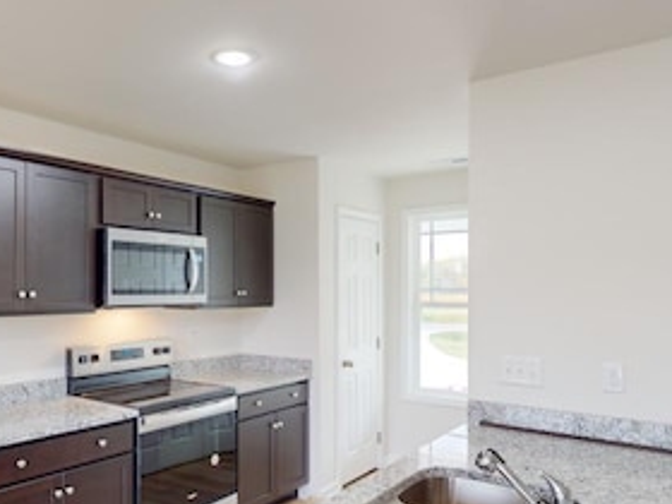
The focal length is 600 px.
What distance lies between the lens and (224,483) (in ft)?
11.0

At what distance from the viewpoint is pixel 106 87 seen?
263 cm

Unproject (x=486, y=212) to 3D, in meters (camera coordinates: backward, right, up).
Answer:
(-2.71, 0.61, 0.16)

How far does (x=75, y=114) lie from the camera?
3.00 m

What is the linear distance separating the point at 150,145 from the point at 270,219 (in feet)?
3.37

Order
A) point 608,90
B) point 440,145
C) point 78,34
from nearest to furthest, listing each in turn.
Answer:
1. point 78,34
2. point 608,90
3. point 440,145

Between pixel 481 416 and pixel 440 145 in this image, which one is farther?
pixel 440 145

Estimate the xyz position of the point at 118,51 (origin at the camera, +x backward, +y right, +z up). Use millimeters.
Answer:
(-2252, -851, 771)

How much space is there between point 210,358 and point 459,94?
2354 millimetres

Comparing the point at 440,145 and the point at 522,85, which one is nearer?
the point at 522,85

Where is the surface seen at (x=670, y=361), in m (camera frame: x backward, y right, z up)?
(-2.37, 1.17, -0.40)

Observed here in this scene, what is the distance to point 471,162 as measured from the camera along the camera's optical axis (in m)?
2.78

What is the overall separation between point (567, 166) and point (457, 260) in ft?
7.63

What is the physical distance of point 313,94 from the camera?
2898 millimetres

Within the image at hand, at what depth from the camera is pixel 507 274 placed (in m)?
2.66

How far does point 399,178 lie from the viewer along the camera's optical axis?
5.07 metres

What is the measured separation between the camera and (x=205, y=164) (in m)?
4.24

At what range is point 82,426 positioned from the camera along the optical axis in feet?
8.09

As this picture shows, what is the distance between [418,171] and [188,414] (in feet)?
8.92

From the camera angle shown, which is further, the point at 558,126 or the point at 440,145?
the point at 440,145

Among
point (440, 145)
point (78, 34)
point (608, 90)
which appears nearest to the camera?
point (78, 34)

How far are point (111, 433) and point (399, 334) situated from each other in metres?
2.82

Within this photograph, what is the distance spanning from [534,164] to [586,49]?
45 cm
